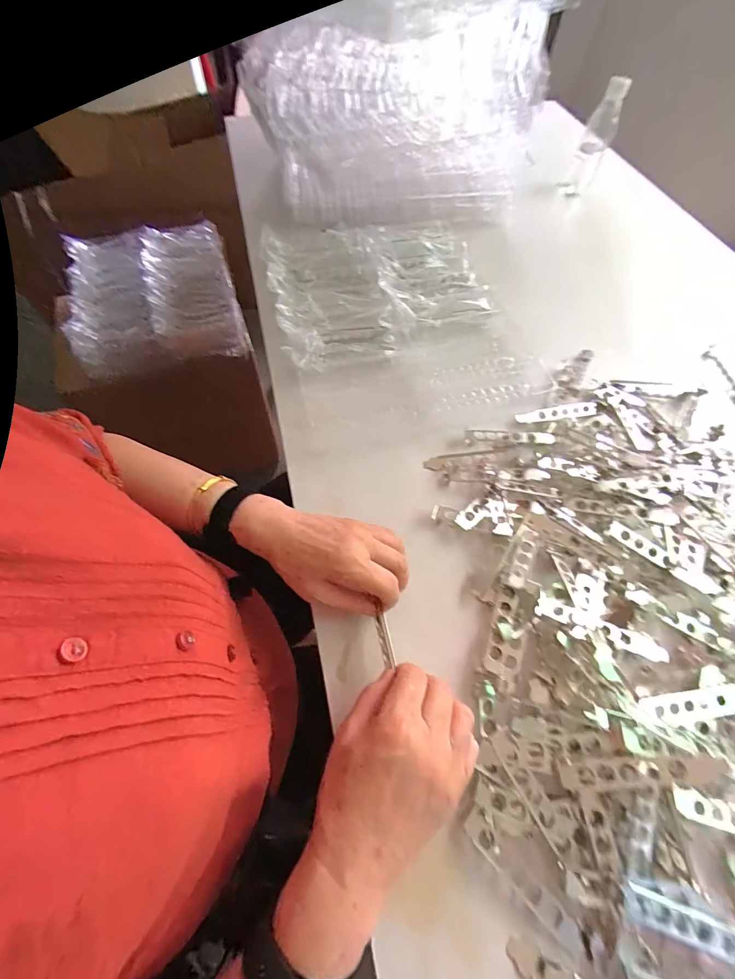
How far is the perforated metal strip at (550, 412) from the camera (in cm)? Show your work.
Edges: (515, 422), (597, 407)
Actual span ≈ 11.5 cm
Span in pixels = √((597 − 515)² + (422 − 407)²) = 83 px
Focal length ≈ 390 px
Depth = focal length × actual span ÷ span in pixels = 390 × 11.5 ÷ 83 = 54.0 cm
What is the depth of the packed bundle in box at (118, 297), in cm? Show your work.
Edges: (93, 239), (118, 378)
Actual span ≈ 31.5 cm
Span in pixels = √((118 − 93)² + (378 − 239)²) = 141 px
Depth = focal length × actual span ÷ span in pixels = 390 × 31.5 ÷ 141 = 87.1 cm
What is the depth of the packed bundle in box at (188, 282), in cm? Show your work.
Edges: (177, 227), (205, 357)
Actual span ≈ 32.8 cm
Span in pixels = √((205 − 177)² + (357 − 227)²) = 133 px
Depth = focal length × actual span ÷ span in pixels = 390 × 32.8 ÷ 133 = 96.2 cm
